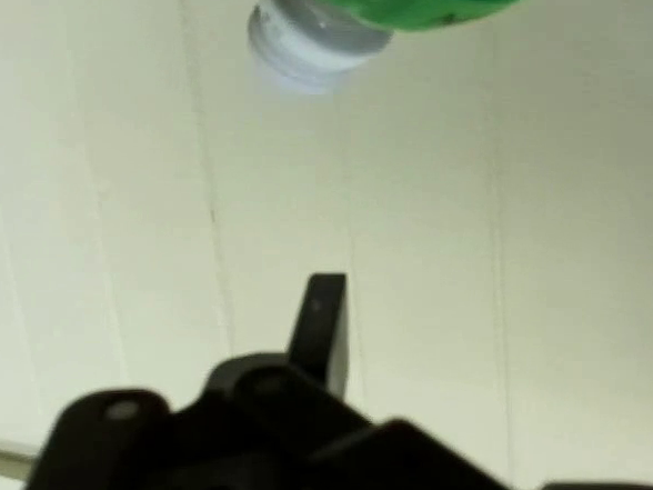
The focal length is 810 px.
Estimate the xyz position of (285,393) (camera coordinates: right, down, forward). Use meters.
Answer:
(-0.005, 0.020, 0.114)

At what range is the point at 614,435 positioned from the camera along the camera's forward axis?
1.264 ft

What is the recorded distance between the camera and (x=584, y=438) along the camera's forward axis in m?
0.39

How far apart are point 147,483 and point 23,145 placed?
1.436 feet

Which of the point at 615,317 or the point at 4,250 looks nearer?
the point at 615,317

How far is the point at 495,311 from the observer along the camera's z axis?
39.5 cm

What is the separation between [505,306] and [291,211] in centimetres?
12.2

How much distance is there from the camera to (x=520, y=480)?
0.42 metres

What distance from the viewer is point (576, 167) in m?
0.36

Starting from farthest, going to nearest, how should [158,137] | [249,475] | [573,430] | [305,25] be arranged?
[158,137] > [573,430] > [305,25] > [249,475]

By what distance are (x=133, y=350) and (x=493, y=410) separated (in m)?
0.23

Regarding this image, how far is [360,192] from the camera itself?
0.41 meters

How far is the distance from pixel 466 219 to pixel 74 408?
0.29 meters

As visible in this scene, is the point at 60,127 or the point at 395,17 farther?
the point at 60,127

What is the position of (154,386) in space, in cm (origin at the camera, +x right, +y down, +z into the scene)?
(-10.3, 8.5, 51.1)

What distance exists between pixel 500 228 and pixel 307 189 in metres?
0.10

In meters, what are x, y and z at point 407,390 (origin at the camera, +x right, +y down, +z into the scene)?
(0.043, 0.076, 0.430)

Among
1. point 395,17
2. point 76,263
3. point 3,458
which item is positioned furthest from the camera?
point 3,458

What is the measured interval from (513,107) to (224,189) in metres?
0.17

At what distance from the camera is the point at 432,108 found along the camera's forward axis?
1.248 ft

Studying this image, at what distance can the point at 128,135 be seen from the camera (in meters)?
0.47

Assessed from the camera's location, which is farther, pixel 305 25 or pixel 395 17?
pixel 305 25

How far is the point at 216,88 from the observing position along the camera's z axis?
432 mm
